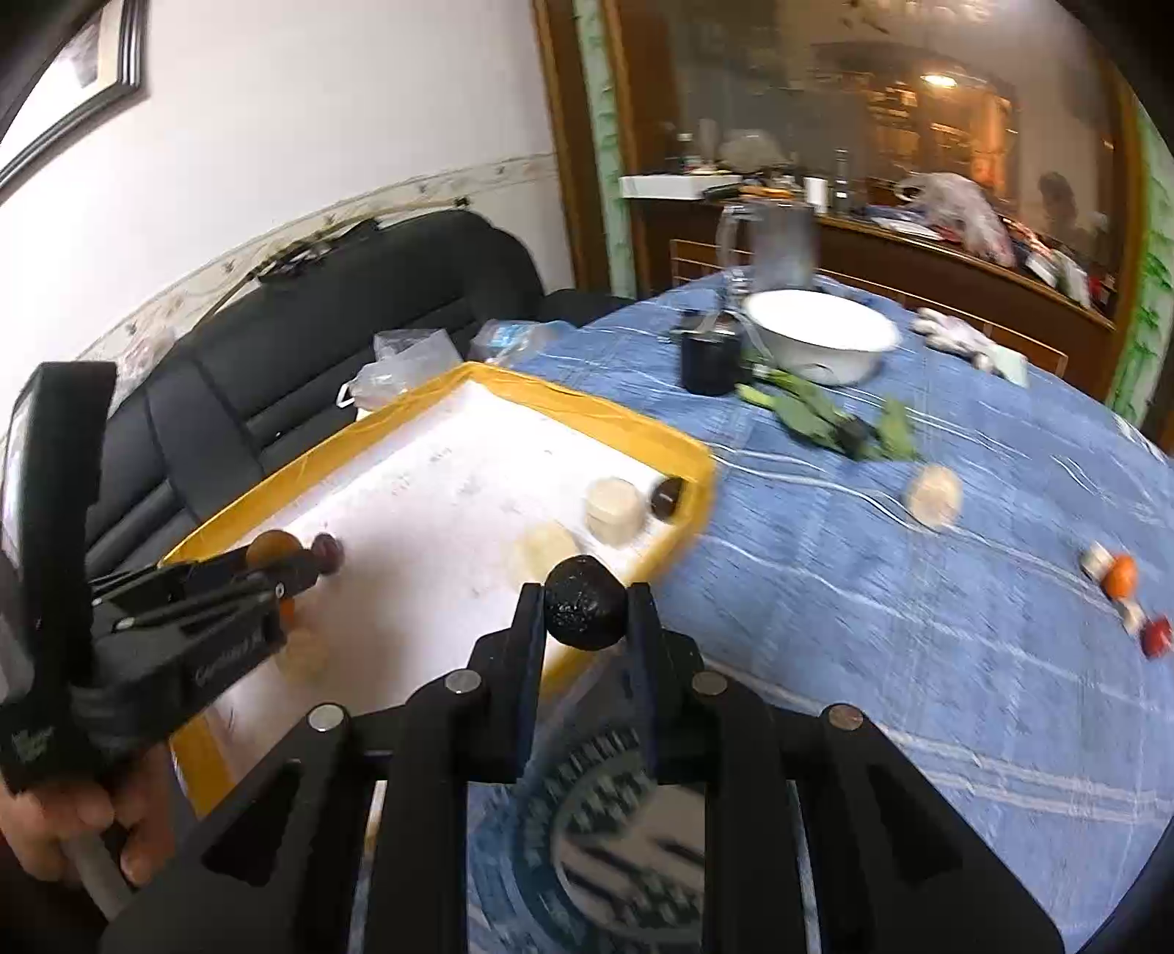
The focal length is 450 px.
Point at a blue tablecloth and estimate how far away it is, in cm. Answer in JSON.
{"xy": [918, 624], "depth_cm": 18.4}
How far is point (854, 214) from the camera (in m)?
0.705
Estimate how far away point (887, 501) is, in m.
0.248
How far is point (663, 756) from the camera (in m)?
0.061
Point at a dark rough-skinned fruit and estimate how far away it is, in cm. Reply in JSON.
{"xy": [585, 604], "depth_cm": 11.0}
